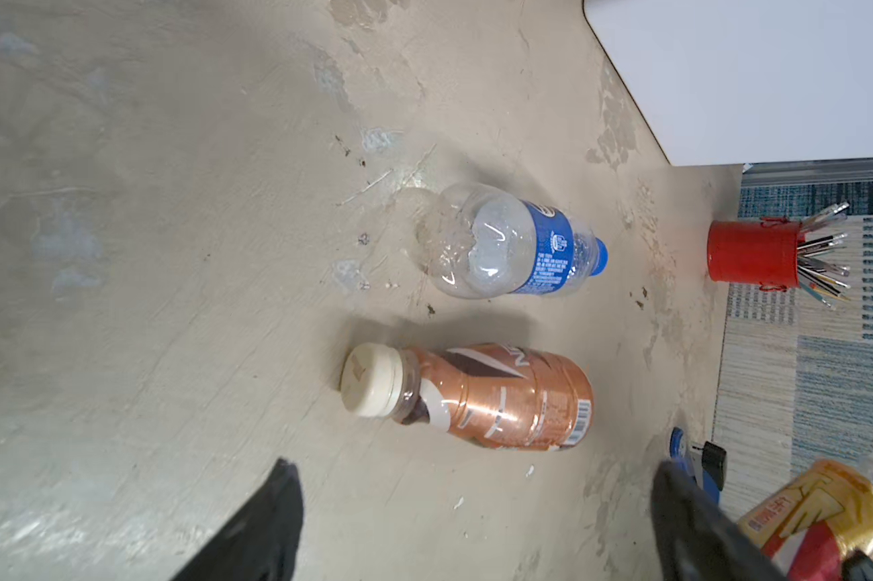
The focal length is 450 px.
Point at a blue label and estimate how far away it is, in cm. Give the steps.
Position in the image: (553, 267)
Endpoints: (542, 293), (551, 208)
Size in the image = √((551 − 542)² + (293 − 208)²) = 85 px
Actual size ≈ 5.0 cm
Depth = focal length × actual size / size in the image = 450 × 5.0 / 85 = 26.5 cm
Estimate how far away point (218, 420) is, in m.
0.189
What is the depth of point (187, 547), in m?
0.180
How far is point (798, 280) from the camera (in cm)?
63.3
